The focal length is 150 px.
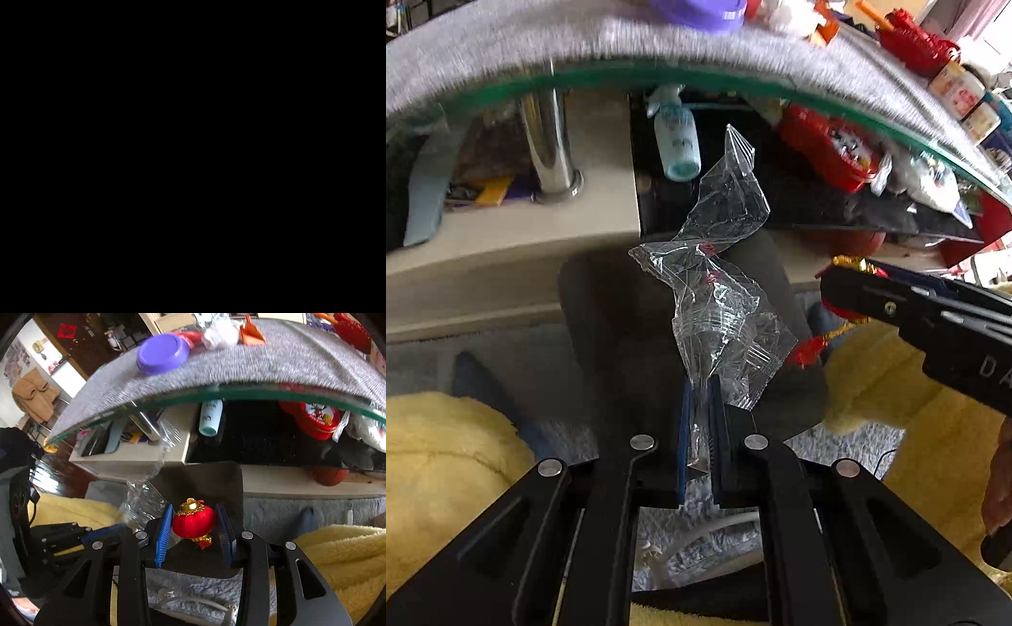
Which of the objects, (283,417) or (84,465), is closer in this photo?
(283,417)

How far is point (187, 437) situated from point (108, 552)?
0.285 meters

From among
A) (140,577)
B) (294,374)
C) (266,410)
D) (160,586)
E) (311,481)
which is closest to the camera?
(140,577)

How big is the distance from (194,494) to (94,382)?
513 millimetres

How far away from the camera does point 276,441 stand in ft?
0.844

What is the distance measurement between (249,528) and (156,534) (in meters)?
0.393

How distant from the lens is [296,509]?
366 millimetres

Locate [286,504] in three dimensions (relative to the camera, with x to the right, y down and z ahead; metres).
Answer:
(0.288, 0.101, 0.384)

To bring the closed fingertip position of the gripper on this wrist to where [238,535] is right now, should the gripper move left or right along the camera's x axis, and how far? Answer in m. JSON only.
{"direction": "right", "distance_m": 0.026}

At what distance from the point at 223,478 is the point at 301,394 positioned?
0.237 m

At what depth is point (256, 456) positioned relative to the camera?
0.852ft

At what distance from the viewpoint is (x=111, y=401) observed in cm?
17.9

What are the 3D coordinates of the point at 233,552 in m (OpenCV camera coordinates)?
(0.022, 0.044, 0.069)

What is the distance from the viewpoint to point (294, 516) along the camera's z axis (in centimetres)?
35.9

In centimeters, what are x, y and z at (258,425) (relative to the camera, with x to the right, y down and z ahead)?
(14.1, -9.9, 28.4)

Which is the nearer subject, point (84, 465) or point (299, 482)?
point (299, 482)

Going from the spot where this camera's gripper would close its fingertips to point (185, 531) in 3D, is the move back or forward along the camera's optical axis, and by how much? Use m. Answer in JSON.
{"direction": "back", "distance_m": 0.023}

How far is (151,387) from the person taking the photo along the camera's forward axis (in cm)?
15.0

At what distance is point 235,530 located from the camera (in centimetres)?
8.5

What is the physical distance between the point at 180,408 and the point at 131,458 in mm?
183

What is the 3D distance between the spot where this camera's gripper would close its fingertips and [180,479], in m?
0.233

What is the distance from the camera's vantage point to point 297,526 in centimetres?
32.4

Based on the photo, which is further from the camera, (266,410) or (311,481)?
(311,481)

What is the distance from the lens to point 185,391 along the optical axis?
5.00 inches

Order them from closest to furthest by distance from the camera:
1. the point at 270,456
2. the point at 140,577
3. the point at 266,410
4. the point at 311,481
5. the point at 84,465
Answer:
the point at 140,577
the point at 270,456
the point at 266,410
the point at 311,481
the point at 84,465

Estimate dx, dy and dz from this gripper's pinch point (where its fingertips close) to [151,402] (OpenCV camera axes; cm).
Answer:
(-4.4, -11.1, 1.3)

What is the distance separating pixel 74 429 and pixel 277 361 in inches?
13.82
